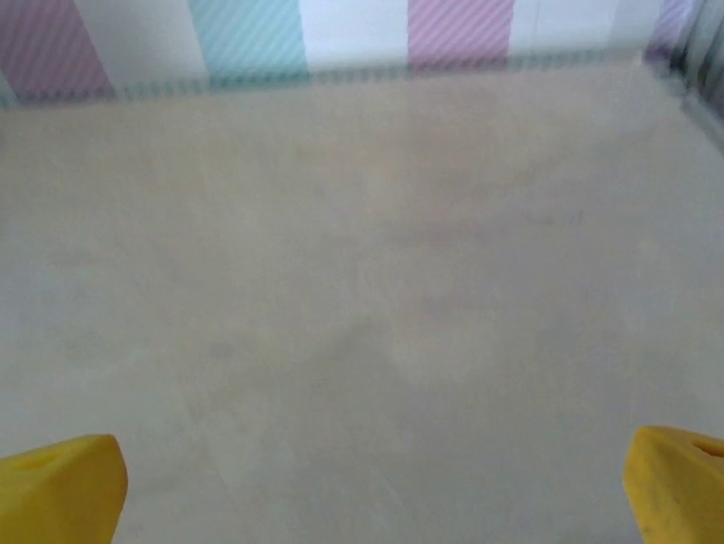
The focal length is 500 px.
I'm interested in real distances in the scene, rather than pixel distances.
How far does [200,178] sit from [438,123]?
0.174 metres

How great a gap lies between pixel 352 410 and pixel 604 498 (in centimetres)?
10.7

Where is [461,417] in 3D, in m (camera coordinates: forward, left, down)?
(0.220, -0.043, 0.064)

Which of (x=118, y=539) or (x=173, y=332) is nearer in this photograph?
(x=118, y=539)

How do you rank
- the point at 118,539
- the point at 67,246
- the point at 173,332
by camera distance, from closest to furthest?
1. the point at 118,539
2. the point at 173,332
3. the point at 67,246

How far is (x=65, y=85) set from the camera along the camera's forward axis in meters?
0.442

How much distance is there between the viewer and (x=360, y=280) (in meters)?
0.274

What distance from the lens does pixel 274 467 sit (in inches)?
8.27

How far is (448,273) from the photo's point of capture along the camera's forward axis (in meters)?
0.274

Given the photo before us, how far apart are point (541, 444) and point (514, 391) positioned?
26mm

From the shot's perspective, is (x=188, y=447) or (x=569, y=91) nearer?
(x=188, y=447)

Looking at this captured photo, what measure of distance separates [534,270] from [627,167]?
117mm

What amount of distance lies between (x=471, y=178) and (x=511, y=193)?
0.028 meters

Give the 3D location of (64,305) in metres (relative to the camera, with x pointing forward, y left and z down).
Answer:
(0.273, 0.162, 0.018)

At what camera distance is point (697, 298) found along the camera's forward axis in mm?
253

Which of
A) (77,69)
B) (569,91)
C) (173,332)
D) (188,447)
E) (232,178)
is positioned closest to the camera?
(188,447)

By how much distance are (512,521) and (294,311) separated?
0.139 metres

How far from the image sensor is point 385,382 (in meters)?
0.233

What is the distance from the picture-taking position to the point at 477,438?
0.700 ft

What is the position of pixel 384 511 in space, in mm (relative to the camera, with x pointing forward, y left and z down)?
(197, -9, 94)

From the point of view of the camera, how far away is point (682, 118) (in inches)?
14.00

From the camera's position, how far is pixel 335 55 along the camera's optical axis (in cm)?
43.4

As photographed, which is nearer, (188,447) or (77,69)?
(188,447)
